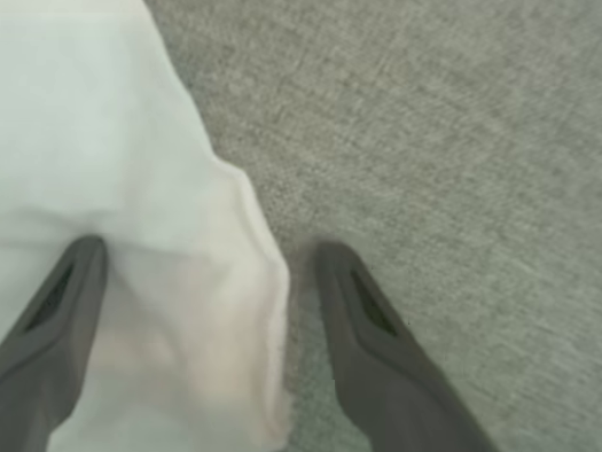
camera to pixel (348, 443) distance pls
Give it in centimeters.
I'd say 11.0 centimeters.
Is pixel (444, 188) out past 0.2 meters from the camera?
no
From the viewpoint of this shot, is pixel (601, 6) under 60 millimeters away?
no
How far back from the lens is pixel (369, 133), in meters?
0.093 meters from the camera.
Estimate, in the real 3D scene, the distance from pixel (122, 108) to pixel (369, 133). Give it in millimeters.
roughly 39 millimeters
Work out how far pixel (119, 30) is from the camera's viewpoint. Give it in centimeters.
Pixel (119, 30) sits about 7.9 centimeters away.
